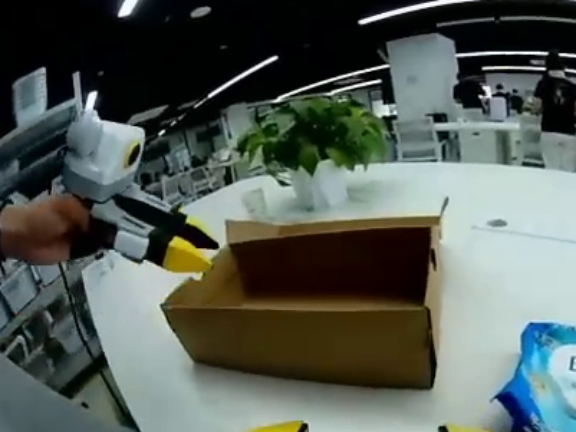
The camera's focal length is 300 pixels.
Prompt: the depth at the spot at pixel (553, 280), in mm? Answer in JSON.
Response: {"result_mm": 268}

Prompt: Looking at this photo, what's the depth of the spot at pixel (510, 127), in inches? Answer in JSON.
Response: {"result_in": 96.6}

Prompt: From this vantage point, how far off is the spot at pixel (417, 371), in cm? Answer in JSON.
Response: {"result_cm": 20.1}

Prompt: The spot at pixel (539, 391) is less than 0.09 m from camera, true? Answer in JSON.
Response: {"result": false}

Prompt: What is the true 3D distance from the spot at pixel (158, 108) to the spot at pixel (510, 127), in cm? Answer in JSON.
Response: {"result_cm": 583.9}

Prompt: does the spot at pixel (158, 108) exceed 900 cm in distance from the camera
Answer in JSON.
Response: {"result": false}

